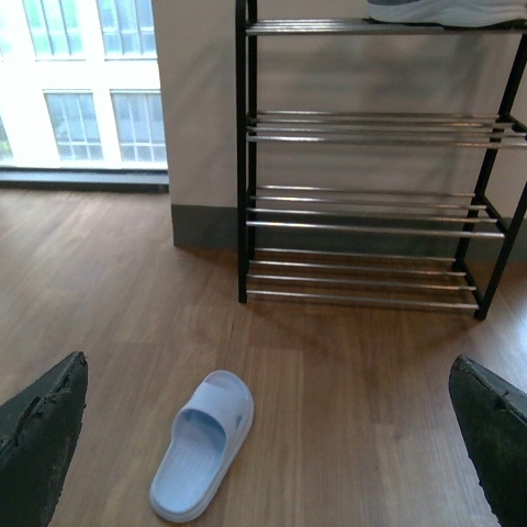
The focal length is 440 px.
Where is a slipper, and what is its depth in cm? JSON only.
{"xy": [212, 425], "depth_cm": 68.1}
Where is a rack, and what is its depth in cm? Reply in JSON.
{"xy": [322, 273], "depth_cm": 105.6}
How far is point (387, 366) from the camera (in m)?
0.799
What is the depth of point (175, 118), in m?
1.005
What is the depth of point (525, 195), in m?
0.733
